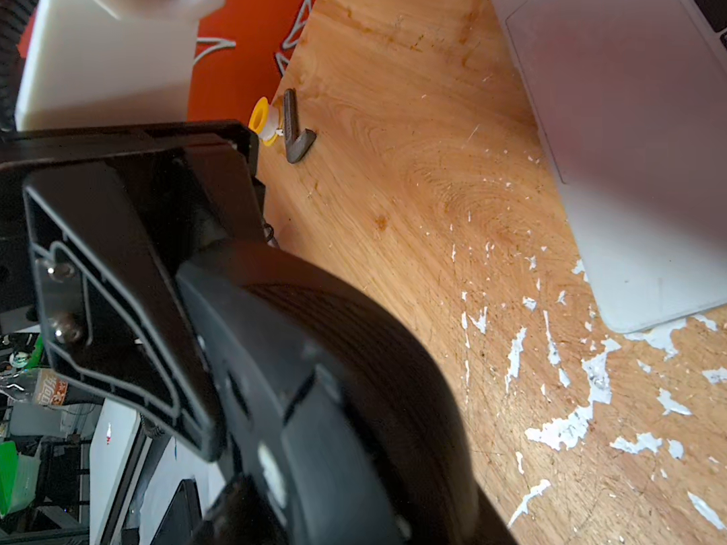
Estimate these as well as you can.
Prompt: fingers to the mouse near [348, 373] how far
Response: 1.7 inches

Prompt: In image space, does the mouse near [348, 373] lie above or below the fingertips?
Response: above

